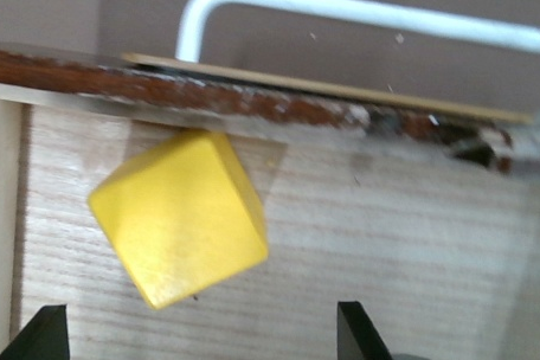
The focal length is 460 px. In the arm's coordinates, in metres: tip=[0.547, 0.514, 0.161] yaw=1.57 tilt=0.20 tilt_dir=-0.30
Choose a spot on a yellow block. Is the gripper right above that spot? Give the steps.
Yellow block: pixel (180, 217)
Going straight down, the gripper lands at: (229, 160)
Offset right in the picture ≈ -0.007 m
Offset up in the picture ≈ 0.036 m (measured in the arm's xy plane; from this camera angle, the point appears below the landing spot)
Picture right, in the arm's axes = (cos(yaw), sin(yaw)) = (cos(1.57), sin(1.57)) = (0.001, 1.000)
Picture up, in the arm's axes = (-sin(yaw), cos(yaw)) = (-1.000, 0.001)
Move = offset right × picture right + offset up × picture up = -0.007 × (0.001, 1.000) + 0.036 × (-1.000, 0.001) = (-0.036, -0.007) m
Goal = tip + move = (0.547, 0.514) + (-0.036, -0.007) = (0.511, 0.507) m
Distance to move = √((-0.036)² + (-0.007)²) = 0.037 m
Lined up (within 0.02 m)? 0.037 ≥ 0.02, so no
